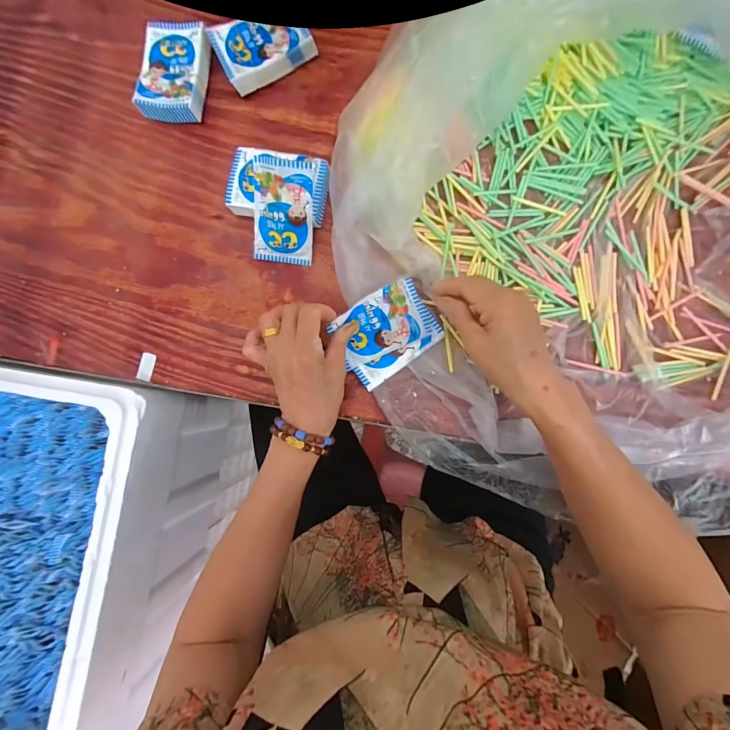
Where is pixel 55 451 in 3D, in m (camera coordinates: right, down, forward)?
(-0.459, 0.129, 0.514)

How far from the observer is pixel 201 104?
417 millimetres

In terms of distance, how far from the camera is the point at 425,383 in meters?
0.381

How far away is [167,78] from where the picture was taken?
0.409 m

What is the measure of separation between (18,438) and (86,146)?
0.427 m

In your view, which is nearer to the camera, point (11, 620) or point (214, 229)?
point (214, 229)

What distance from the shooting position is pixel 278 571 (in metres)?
0.330

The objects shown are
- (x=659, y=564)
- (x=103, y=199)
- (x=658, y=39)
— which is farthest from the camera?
(x=103, y=199)

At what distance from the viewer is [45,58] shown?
442 mm

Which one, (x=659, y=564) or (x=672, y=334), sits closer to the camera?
(x=659, y=564)

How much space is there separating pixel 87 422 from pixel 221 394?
27.5 centimetres

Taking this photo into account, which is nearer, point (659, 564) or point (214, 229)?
point (659, 564)

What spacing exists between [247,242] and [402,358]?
0.228 metres

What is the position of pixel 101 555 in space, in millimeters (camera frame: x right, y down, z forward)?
(-282, 204, 371)

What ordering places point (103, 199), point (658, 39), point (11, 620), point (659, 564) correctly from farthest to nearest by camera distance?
1. point (11, 620)
2. point (103, 199)
3. point (658, 39)
4. point (659, 564)

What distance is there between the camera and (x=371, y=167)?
0.308m

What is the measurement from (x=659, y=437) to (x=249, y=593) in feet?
1.366

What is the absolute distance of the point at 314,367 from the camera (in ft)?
1.045

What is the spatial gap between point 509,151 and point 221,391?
1.385 ft

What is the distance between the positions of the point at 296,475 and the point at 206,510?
32.3 centimetres

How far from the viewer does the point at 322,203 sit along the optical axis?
1.274 ft

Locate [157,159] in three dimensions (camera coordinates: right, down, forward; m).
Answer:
(-0.254, -0.252, 0.426)

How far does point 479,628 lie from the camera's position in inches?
13.13
